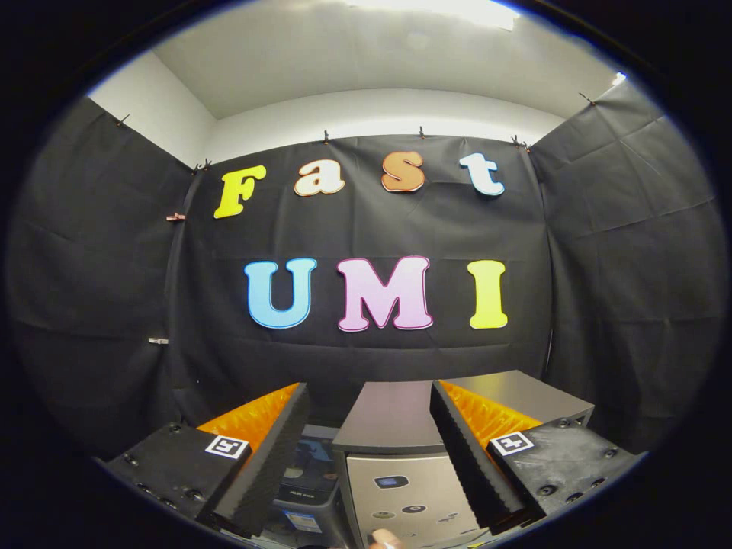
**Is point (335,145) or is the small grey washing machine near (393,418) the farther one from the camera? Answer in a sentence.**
Comparing how far point (335,145) and the small grey washing machine near (393,418) are from the camera, the farther is point (335,145).

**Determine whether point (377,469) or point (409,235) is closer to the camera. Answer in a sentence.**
Of point (409,235) and point (377,469), the one nearer the lens is point (377,469).

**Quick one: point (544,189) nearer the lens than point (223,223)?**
Yes

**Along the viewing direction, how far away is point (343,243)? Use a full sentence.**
The distance from the camera to point (343,243) comes out to 98.5 cm.

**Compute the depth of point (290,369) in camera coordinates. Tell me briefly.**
The camera sees point (290,369) at a depth of 88.0 cm.

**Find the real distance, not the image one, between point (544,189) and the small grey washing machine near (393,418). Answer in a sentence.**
Measured point to point, point (544,189) and the small grey washing machine near (393,418) are 120.5 cm apart.

